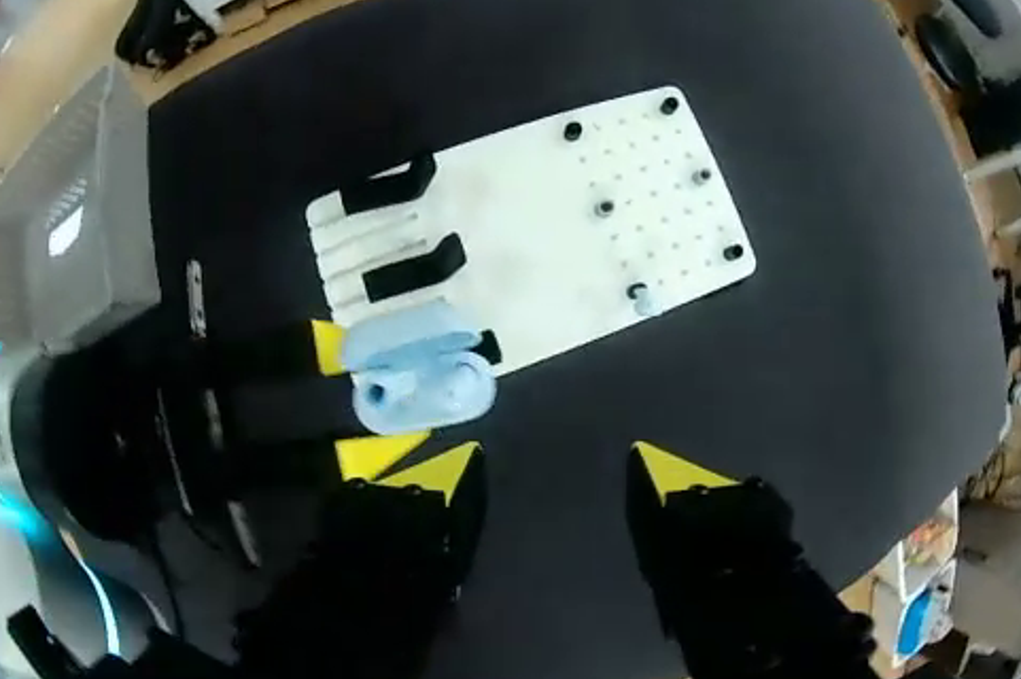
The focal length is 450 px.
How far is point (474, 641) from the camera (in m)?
0.262
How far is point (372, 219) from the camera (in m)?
0.283
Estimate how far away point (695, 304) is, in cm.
31.3
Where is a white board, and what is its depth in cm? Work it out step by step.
Location: (550, 270)
Opposite edges: (488, 137), (566, 348)
Apparent span = √((566 - 488)² + (348 - 137)²) = 225 px
True span ≈ 15.6 cm
Distance from the camera = focal length × true span / apparent span = 450 × 15.6 / 225 = 31.2 cm
